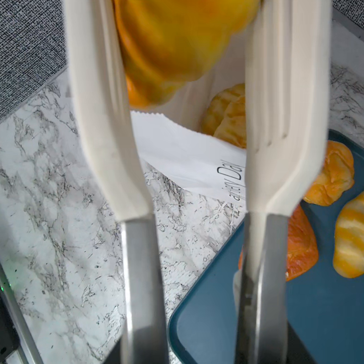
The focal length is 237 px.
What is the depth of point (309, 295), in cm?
32.0
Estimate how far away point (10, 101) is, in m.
0.52
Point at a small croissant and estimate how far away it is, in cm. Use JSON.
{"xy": [332, 172], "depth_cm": 30.8}
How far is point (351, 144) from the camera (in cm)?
35.3
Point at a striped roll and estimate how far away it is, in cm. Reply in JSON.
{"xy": [363, 229], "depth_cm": 29.7}
